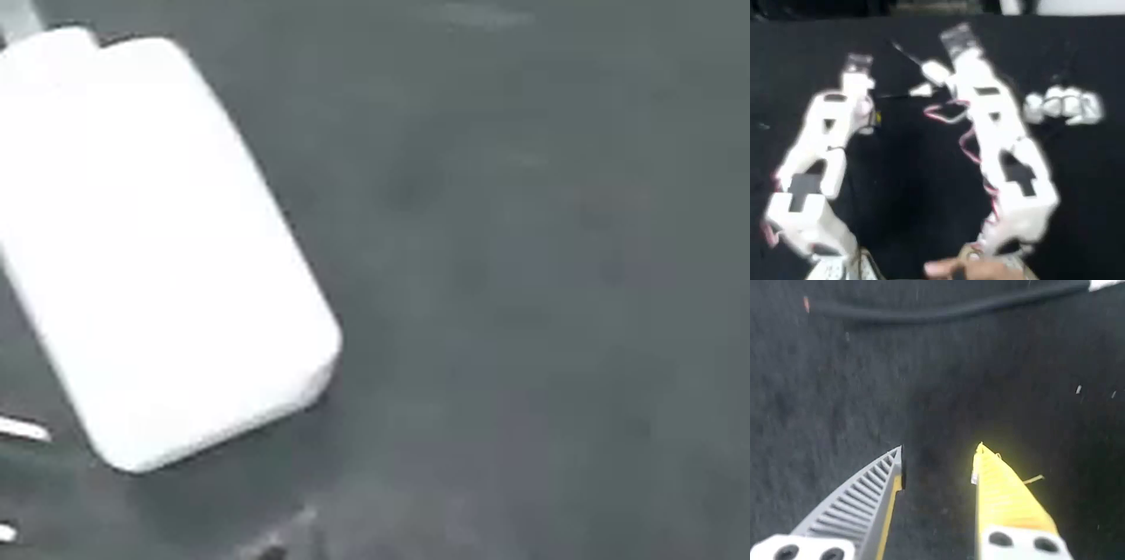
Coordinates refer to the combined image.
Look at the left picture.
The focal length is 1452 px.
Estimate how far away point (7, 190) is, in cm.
17.9
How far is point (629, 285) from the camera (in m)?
0.210
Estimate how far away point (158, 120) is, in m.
0.179
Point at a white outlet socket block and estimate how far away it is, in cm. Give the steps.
Position in the image: (142, 244)
Endpoints: (39, 32), (240, 433)
Size in the image = sqrt((240 - 39)**2 + (433 - 32)**2) = 449 px
True size ~ 5.6 cm
Distance = focal length * true size / size in the image = 1452 * 5.6 / 449 = 18.1 cm
